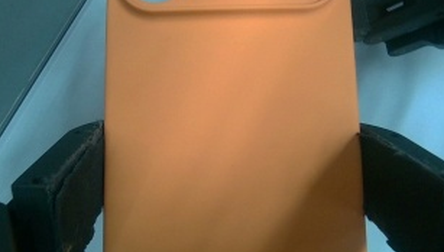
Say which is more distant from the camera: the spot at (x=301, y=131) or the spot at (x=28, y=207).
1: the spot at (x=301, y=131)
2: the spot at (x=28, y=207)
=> 1
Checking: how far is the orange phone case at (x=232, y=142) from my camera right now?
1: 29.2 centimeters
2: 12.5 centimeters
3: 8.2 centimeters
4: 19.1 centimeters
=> 3
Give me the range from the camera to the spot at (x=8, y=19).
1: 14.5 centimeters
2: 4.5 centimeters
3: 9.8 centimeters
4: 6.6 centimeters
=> 1
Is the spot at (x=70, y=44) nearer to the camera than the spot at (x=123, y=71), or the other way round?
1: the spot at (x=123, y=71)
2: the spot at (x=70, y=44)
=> 1
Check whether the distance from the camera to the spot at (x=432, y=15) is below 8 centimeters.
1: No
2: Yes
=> 1
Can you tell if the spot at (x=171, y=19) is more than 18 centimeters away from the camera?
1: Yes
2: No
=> 2
